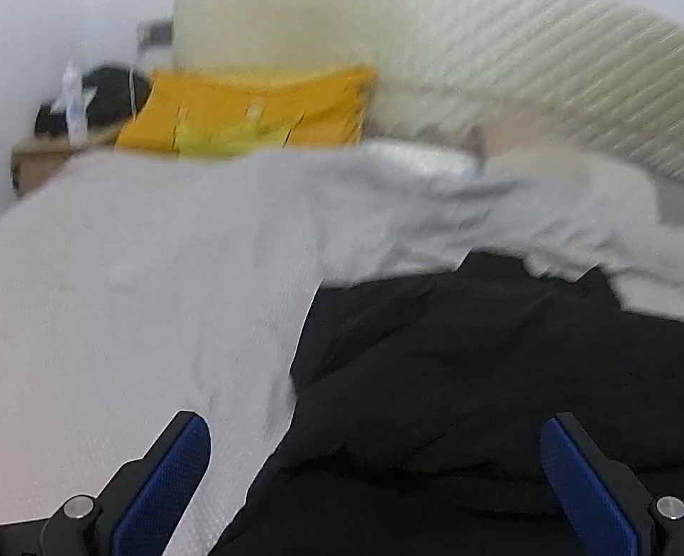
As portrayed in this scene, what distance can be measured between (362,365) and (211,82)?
100.7cm

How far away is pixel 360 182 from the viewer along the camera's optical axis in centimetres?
68.3

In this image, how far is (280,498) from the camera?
28.8cm

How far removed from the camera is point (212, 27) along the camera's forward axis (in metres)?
1.059

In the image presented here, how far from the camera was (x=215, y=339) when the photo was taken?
47.3 cm

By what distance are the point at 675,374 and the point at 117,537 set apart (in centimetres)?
40.3

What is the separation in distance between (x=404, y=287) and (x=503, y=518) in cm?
26.1

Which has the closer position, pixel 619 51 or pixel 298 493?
pixel 298 493

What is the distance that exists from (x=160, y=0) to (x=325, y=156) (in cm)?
97.9

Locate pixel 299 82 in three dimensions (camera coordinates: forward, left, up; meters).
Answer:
(1.030, 0.113, 0.494)

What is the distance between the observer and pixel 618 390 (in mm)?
281

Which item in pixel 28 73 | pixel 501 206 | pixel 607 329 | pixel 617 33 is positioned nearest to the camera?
pixel 607 329

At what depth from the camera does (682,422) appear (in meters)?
0.270

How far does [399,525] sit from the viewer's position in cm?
27.7

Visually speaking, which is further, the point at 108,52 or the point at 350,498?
the point at 108,52

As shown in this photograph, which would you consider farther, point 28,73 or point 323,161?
point 28,73

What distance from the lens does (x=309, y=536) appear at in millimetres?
266

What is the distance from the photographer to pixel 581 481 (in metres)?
0.081

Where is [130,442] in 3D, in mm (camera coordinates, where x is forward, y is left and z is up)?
(359, 202, -152)

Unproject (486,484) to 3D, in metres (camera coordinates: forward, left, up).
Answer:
(0.259, -0.095, -0.138)

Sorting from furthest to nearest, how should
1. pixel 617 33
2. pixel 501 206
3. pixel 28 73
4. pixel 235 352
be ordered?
pixel 28 73 → pixel 617 33 → pixel 501 206 → pixel 235 352

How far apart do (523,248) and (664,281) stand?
0.266 m

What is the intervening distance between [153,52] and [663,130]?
158.6cm
